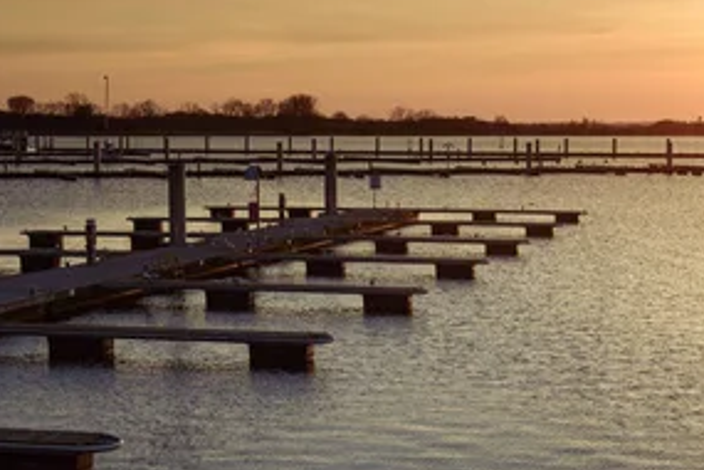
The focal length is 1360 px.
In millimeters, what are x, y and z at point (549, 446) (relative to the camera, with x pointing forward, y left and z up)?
(14914, -2183, -2336)

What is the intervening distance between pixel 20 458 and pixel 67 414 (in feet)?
13.6

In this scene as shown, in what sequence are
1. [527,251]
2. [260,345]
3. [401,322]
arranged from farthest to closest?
[527,251], [401,322], [260,345]

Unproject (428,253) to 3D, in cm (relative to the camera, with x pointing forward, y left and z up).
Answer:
(3925, -222, -54)

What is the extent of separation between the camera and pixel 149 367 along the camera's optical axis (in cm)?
2060

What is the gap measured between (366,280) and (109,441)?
2029cm

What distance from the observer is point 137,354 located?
2169cm

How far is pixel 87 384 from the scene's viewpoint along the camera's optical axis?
19335 millimetres

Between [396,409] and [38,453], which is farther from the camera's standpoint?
[396,409]

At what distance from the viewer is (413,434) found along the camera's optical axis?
15.7m

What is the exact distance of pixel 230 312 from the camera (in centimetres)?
2720

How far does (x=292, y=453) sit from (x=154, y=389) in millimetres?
4565

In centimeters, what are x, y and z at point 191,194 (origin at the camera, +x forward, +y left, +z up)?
(7908, 919, 234)

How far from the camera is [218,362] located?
20794 mm

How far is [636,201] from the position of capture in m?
67.4

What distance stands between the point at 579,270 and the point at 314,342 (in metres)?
15.5

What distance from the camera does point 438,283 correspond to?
3134 cm

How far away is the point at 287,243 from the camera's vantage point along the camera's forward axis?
36.3 metres

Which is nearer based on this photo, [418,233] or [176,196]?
[176,196]

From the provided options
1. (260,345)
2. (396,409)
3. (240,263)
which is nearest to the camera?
(396,409)

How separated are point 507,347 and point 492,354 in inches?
30.8

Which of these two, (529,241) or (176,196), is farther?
(529,241)

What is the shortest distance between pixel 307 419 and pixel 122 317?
10808mm
